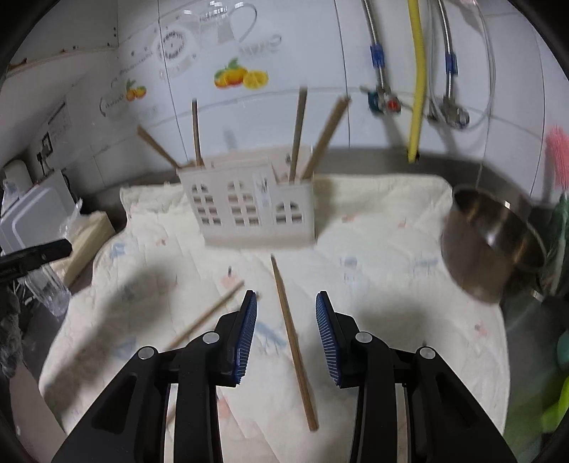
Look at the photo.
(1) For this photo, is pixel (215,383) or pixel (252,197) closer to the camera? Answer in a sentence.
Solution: Out of pixel (215,383) and pixel (252,197), closest to the camera is pixel (215,383).
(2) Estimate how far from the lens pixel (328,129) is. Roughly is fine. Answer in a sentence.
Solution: Pixel (328,129) is at a depth of 20 cm.
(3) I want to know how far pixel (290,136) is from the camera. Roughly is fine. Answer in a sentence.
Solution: The depth at pixel (290,136) is 37 cm.
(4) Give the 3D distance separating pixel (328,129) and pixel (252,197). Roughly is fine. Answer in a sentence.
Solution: The distance separating pixel (328,129) and pixel (252,197) is roughly 14 cm.
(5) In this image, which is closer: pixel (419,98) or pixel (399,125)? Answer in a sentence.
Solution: Pixel (419,98) and pixel (399,125) differ in depth, and the closer of them is pixel (419,98).
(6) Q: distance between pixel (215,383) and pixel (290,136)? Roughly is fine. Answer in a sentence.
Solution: The distance of pixel (215,383) from pixel (290,136) is about 39 cm.
